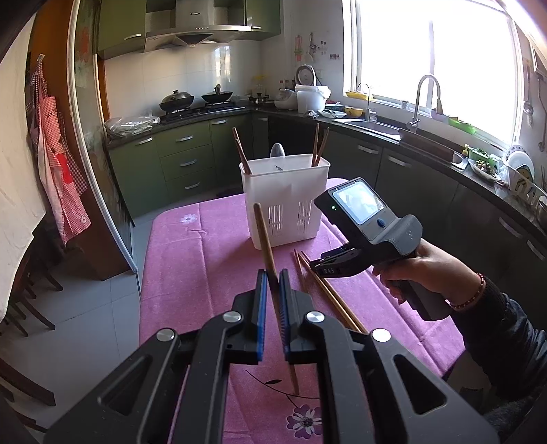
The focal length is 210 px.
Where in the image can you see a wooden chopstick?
(265, 236)

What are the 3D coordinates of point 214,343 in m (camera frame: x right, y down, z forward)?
(-0.020, 0.041, 0.061)

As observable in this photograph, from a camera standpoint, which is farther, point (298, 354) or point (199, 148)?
point (199, 148)

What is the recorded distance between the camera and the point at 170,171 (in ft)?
5.283

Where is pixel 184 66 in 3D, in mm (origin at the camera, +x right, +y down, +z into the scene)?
(-890, -1559, 1563)

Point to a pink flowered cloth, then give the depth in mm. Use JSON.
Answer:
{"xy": [205, 274], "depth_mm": 354}

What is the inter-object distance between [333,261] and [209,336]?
196 millimetres

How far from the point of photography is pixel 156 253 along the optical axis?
15.46 inches

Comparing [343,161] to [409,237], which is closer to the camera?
[409,237]

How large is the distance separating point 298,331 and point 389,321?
0.275 meters

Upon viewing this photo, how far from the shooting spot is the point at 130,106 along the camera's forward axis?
146.2cm

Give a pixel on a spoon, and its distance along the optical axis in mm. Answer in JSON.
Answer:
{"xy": [277, 150], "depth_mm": 359}

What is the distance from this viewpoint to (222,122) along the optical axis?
1.645m

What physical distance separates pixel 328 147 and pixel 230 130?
3.166 feet

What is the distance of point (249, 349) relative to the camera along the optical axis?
66 millimetres

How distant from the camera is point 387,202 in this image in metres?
0.964

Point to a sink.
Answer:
[374,126]

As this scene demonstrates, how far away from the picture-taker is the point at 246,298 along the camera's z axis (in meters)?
0.098

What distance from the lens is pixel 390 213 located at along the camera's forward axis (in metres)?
0.237

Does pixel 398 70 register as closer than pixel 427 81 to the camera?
No

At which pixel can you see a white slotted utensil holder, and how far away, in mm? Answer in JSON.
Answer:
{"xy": [285, 201], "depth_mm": 349}

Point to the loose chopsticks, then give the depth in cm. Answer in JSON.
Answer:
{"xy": [325, 291], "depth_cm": 32.0}

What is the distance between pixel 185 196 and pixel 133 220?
1.786 feet
